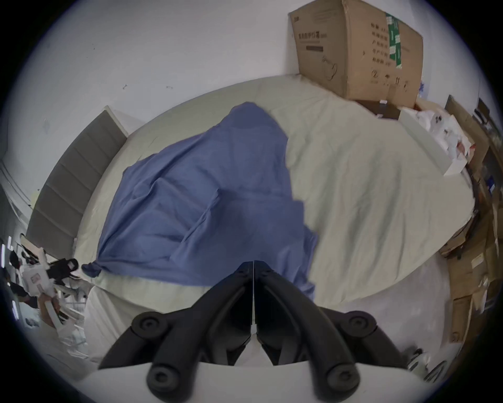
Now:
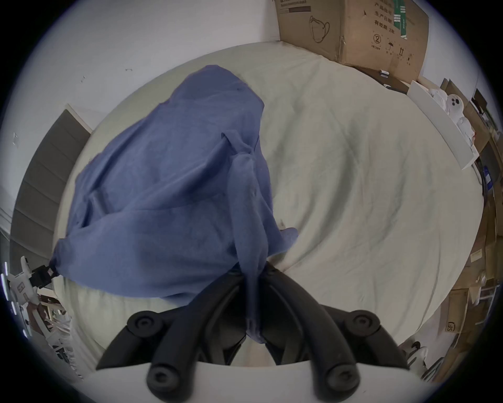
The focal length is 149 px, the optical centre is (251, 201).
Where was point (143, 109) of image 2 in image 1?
[193, 127]
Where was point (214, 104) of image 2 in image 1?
[256, 133]
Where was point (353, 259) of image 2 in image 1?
[334, 216]
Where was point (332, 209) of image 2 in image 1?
[323, 192]
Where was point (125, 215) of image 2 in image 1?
[196, 194]
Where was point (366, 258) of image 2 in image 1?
[342, 216]
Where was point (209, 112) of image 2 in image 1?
[253, 139]
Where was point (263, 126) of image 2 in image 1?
[287, 151]
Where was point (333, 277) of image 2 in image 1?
[324, 223]
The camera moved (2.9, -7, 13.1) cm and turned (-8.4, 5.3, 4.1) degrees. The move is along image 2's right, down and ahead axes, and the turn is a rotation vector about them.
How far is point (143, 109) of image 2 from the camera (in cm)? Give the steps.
In image 1: (193, 127)
Lens distortion: too large to triangulate
Depth: about 31.5 cm
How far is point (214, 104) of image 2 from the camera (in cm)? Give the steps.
In image 1: (256, 133)
Lens distortion: too large to triangulate
Depth: about 22.3 cm
